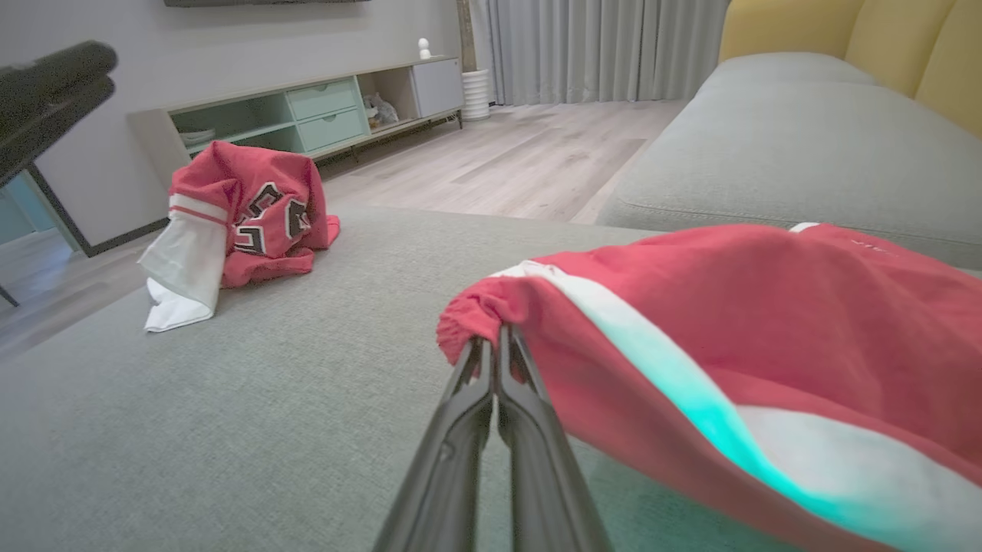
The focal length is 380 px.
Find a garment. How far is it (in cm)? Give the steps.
Location: (250, 225)
Edges: (140, 262), (320, 179)
Span in the image = √((320 - 140)² + (262 - 179)²) = 198 px
Physical span ≈ 16.9 cm
Depth = focal length · physical span / span in the image = 380 · 16.9 / 198 = 32.4 cm
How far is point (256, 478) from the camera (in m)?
0.187
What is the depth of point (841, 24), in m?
1.751
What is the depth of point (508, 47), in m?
3.456
